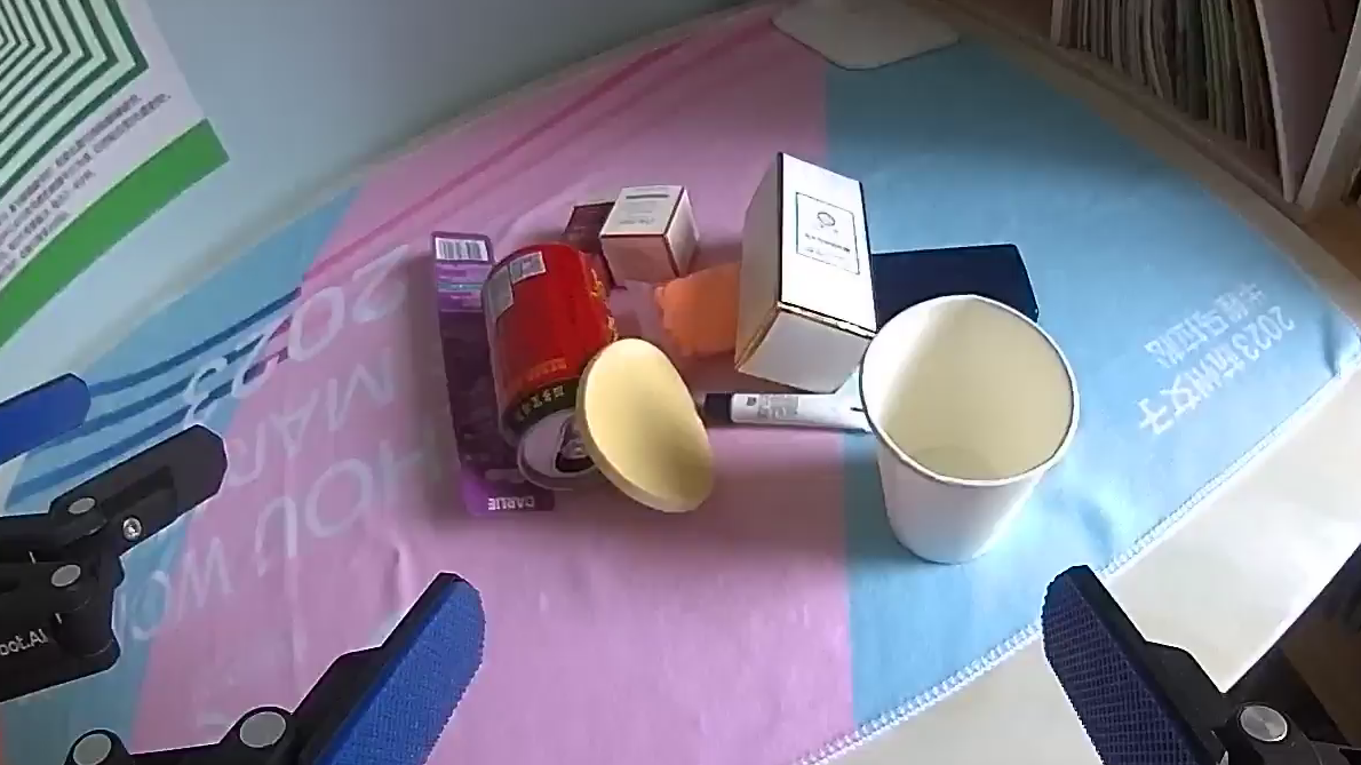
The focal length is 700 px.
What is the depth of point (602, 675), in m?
0.263
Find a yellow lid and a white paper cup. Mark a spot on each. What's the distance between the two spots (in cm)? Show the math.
Yellow lid: pixel (641, 422), depth ≈ 28.5 cm
White paper cup: pixel (965, 387), depth ≈ 25.5 cm
Offset in the image plane ≈ 12.6 cm
Depth offset = 28.5 - 25.5 = 3.0 cm
Distance = √(offset in the image plane² + depth offset²) = √(12.6² + 3.0²) = 13.0 cm
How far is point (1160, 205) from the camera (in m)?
0.381
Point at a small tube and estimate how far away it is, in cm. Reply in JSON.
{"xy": [819, 412], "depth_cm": 31.5}
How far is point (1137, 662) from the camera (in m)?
0.075
